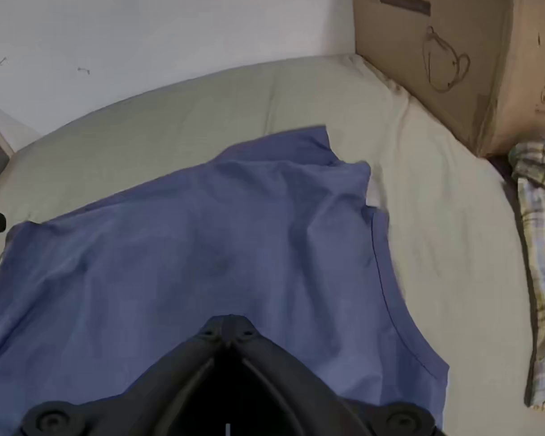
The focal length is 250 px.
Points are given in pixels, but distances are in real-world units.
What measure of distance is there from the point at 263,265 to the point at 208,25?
74.6 centimetres

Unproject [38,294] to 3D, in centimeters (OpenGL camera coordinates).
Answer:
(-30.6, -10.8, -23.0)

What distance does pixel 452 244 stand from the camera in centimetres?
24.9

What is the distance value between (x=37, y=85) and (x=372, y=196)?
3.694ft

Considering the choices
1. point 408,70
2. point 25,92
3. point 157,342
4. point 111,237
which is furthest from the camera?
point 25,92

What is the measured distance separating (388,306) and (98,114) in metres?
0.952

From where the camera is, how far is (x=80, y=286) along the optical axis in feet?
0.781

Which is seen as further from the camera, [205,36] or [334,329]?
[205,36]

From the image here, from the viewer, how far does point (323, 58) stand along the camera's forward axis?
693mm

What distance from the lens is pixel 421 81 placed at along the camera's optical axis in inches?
17.66

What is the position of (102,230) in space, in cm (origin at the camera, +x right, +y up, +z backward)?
(-22.0, -1.7, -28.2)

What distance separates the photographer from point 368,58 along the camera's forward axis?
2.134 feet

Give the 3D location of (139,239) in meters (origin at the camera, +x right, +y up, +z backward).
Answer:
(-0.155, -0.026, -0.269)

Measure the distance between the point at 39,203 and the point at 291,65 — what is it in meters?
0.756

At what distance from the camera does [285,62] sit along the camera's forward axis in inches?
26.98

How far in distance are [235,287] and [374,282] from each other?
5.25 inches

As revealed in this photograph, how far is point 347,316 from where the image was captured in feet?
0.690

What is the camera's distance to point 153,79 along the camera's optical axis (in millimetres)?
703

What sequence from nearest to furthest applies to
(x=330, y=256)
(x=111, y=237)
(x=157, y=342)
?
(x=157, y=342)
(x=330, y=256)
(x=111, y=237)

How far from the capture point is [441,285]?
0.222 metres

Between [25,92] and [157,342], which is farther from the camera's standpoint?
[25,92]

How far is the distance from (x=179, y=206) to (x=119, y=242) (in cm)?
8.9
